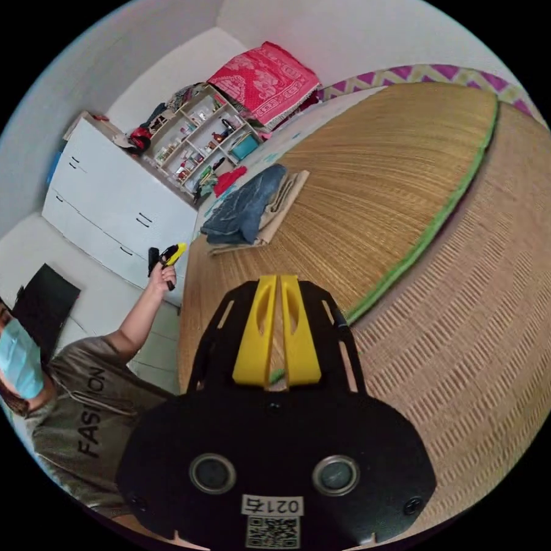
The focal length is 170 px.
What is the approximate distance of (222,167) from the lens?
286.0 cm

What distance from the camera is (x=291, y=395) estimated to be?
1.94 inches

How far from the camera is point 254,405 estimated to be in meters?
0.046

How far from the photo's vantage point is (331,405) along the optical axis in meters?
0.045

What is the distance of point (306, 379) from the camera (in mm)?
59

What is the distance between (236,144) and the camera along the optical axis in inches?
105.60

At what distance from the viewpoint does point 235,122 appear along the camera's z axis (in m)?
2.410

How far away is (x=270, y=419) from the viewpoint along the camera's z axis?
0.042 metres
